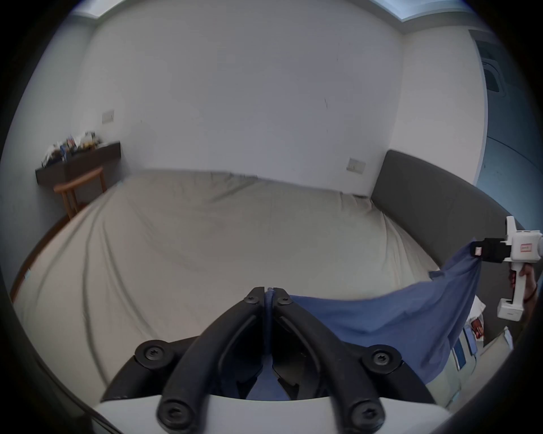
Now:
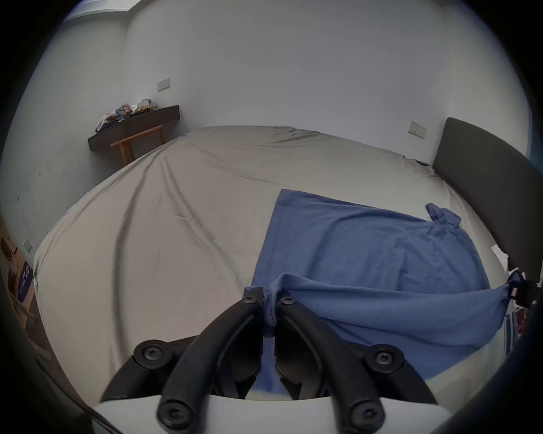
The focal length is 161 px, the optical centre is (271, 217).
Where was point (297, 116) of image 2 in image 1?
[235, 160]
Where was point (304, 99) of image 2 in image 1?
[242, 142]
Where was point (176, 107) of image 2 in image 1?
[118, 144]
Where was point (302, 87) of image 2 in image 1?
[241, 130]
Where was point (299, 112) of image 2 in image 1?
[237, 156]
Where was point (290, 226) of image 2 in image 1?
hidden
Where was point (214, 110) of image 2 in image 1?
[154, 151]
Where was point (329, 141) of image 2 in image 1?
[265, 190]
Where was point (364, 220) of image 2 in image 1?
hidden
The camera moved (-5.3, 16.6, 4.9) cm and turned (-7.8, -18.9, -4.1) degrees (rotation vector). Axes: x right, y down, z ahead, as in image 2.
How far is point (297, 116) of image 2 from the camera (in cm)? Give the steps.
In image 1: (235, 160)
Lens distortion: too large to triangulate
Estimated depth: about 100.6 cm
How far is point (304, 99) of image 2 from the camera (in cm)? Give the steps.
In image 1: (242, 142)
Lens distortion: too large to triangulate
Estimated depth: about 91.4 cm
